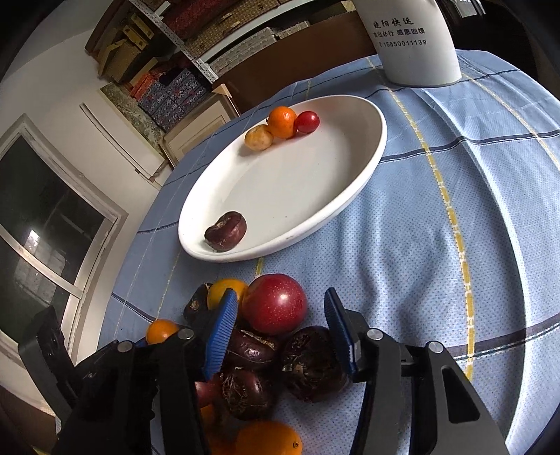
<question>Say which is nearer to the lens: the white oval plate near (350, 196) or point (249, 165).</question>
<answer>Between the white oval plate near (350, 196) and point (249, 165), the one closer to the camera is the white oval plate near (350, 196).</answer>
<question>The red fruit near (275, 303) vs the dark chestnut near (225, 230), which is nearer the lens?</question>
<answer>Of the red fruit near (275, 303) and the dark chestnut near (225, 230), the camera is closer to the red fruit.</answer>
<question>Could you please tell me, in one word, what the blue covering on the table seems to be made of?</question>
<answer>Fabric</answer>
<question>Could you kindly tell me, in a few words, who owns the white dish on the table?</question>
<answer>Sorry, the photo can't show that.</answer>
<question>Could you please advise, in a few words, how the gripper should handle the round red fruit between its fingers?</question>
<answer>Grip gently to avoid bruising.</answer>
<question>what is distance between the white oval plate near (350, 196) and point (249, 165)
Round it.</question>
<answer>Measured point to point, the white oval plate near (350, 196) and point (249, 165) are 0.20 m apart.</answer>
<question>point (393, 184) further than 0.2 m from cam</question>
<answer>nope</answer>
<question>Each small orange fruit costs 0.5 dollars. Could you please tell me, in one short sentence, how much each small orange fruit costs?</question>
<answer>Each small orange fruit costs 0.5 dollars.</answer>
